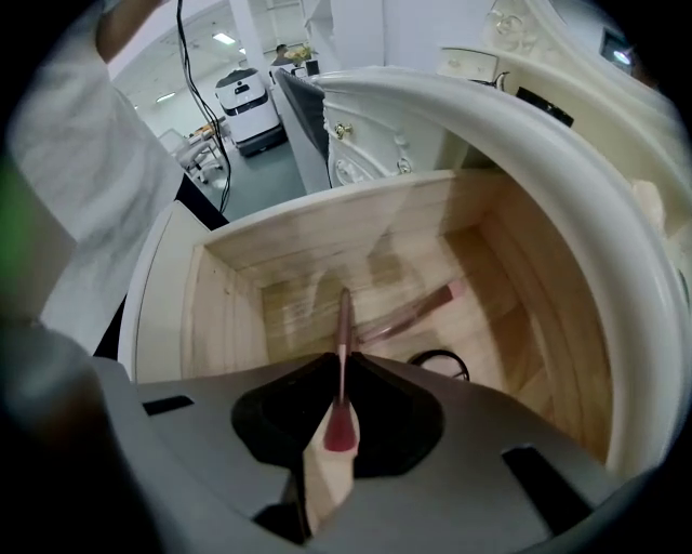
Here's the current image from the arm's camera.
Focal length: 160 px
Work out how far the open wooden drawer seen at 234,324 is from the camera's viewpoint.
~9.1 cm
Work out how far point 481,368 is from the camera's viewpoint.
~10.0 cm
Work out how far point 428,148 is from the camera's viewpoint.
~10.7 cm
Work out how far point 241,334 is from the camera's viewpoint.
~9.6 cm
Work out how far point 308,177 is from the camera's viewpoint.
~104.5 cm
Work out how far point 425,260 is from the camera's viewpoint.
~14.2 cm
